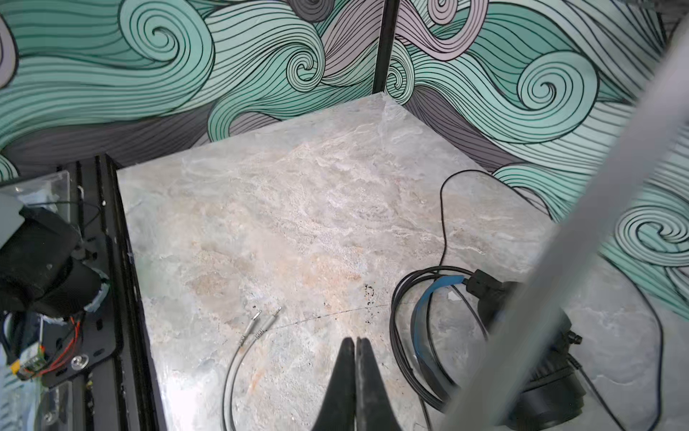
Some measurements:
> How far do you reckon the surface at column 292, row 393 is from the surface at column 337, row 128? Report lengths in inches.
21.5 in
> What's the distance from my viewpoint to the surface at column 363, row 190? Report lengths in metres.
0.523 m
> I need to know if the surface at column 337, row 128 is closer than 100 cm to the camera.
Yes
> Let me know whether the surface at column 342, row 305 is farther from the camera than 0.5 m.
No
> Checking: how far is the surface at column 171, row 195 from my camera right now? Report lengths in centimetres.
46.6 cm
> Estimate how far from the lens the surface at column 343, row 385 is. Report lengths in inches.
2.7 in
